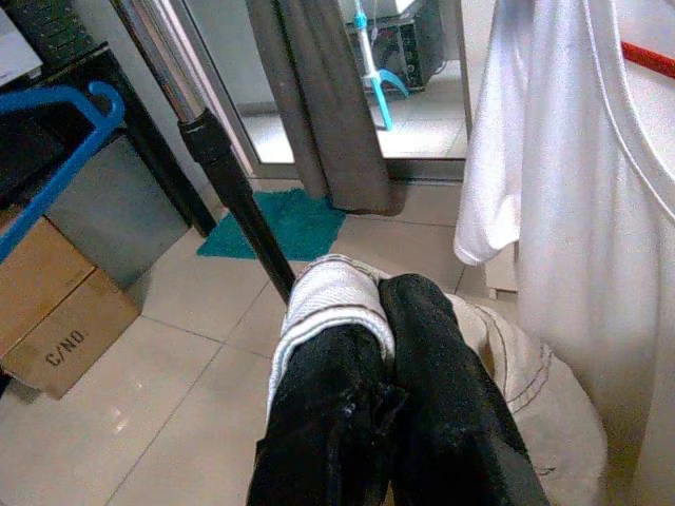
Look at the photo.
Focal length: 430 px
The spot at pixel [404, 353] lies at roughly 69 mm from the camera.
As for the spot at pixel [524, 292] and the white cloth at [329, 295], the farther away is the spot at pixel [524, 292].
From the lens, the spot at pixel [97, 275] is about 1221 mm away.
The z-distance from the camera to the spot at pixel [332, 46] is 955 mm.
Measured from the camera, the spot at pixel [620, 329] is 252 mm away.
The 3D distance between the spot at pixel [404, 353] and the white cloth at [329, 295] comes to 16 mm.
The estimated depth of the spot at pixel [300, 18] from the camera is 935 mm.
